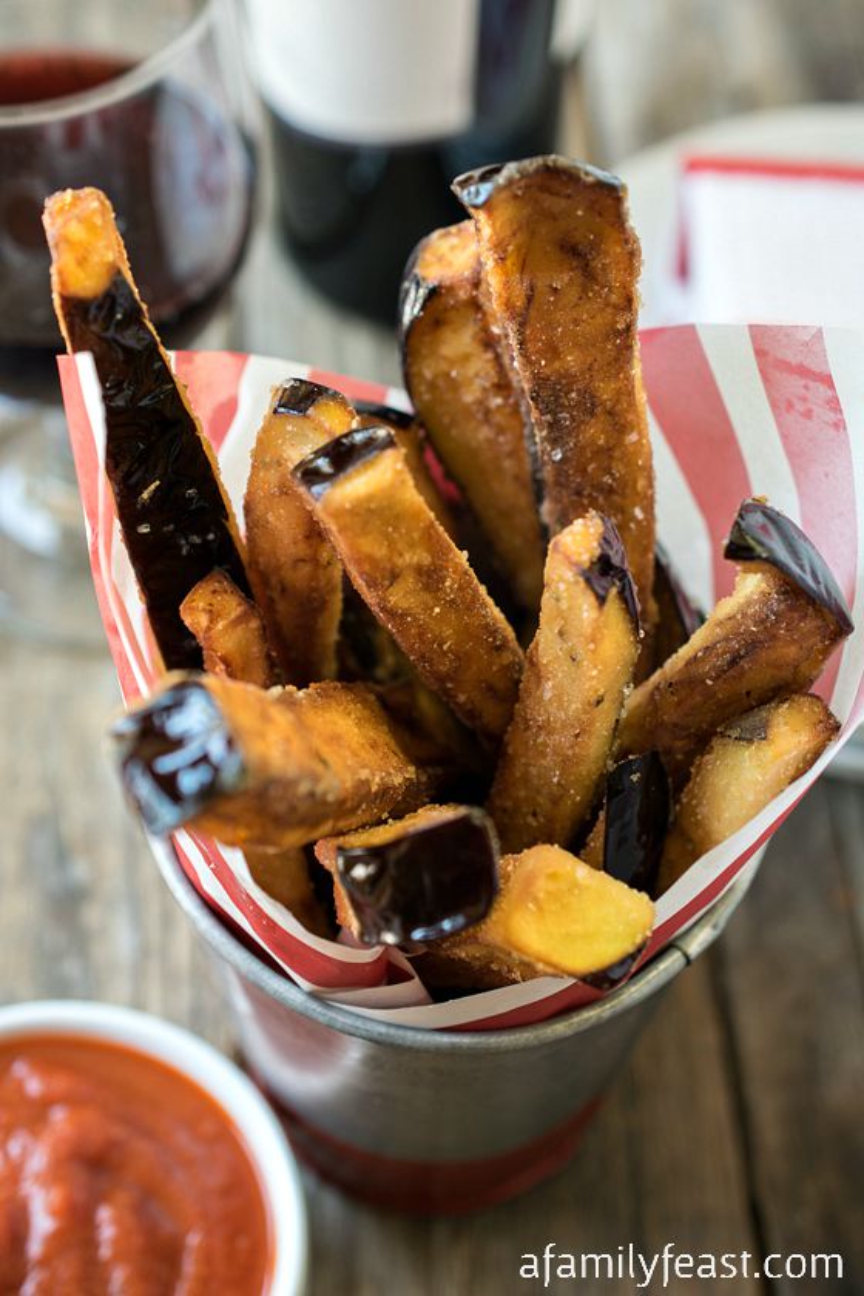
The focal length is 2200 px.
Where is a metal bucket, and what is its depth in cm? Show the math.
Pixel: (434, 1079)
Edge pixels: (253, 1074), (614, 1074)
Size in the image = 614 - 253 = 361 px
Real size: about 6.8 cm
Depth = focal length * real size / size in the image = 2200 * 6.8 / 361 = 41.4 cm
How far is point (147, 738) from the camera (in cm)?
30.3
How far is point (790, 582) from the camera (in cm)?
35.0
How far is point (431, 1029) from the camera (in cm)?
37.2
